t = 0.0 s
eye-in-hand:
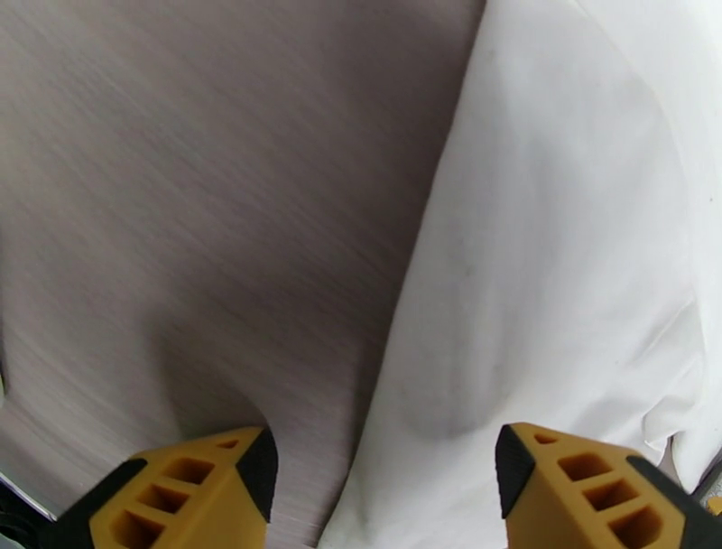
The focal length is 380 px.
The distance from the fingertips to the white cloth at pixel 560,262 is 0.069 m.
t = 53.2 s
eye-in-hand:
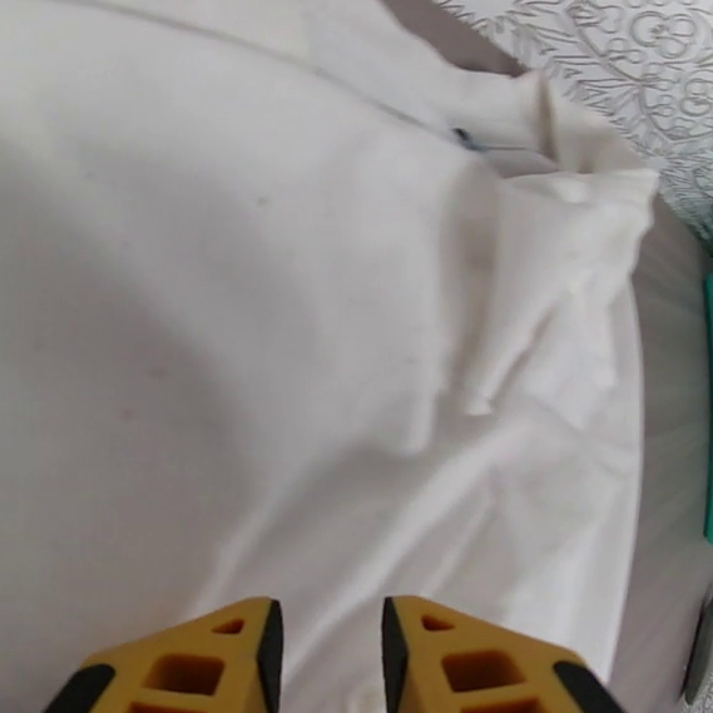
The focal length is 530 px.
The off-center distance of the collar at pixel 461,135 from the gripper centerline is 0.052 m to the right.
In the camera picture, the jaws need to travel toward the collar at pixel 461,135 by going up.
